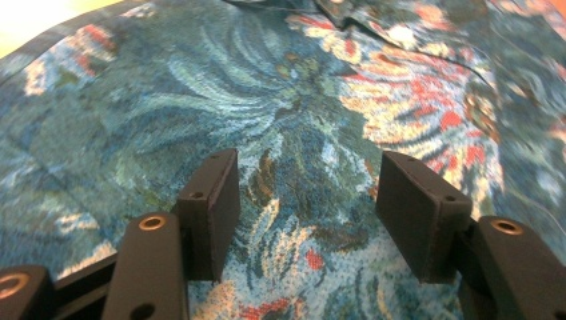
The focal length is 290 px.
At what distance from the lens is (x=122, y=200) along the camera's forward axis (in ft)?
0.324

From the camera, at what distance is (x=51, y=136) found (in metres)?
0.104

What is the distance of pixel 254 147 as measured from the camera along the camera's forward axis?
121 mm

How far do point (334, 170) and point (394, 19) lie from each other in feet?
0.453

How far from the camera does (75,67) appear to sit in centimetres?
12.1

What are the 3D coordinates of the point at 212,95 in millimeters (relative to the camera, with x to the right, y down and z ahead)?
(-31, -29, 130)

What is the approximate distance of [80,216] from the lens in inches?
3.67

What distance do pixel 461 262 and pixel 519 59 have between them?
21.8cm

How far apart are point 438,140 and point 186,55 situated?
0.132m

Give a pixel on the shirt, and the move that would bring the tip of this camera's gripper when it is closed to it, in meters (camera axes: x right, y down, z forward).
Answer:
[301,112], offset (-0.001, -0.029, 0.024)

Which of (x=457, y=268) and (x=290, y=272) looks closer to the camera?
(x=457, y=268)

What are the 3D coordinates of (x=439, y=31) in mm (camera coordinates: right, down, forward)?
(113, -91, 204)

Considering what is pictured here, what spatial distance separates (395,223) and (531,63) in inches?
8.48

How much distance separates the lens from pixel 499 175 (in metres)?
0.144

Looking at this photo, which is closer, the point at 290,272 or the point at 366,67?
the point at 290,272

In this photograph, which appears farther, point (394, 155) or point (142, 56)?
point (142, 56)

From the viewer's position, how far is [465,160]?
143 mm

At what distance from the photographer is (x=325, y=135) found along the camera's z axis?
0.132 meters
